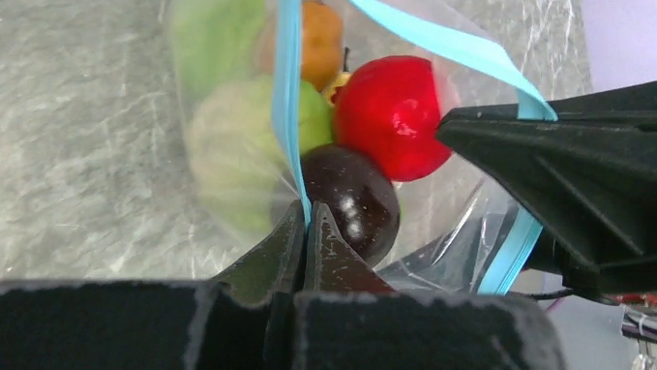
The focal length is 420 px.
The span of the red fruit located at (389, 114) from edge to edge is 58 millimetres.
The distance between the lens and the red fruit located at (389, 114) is 210 millimetres.
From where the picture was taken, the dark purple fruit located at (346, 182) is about 184 millimetres away.
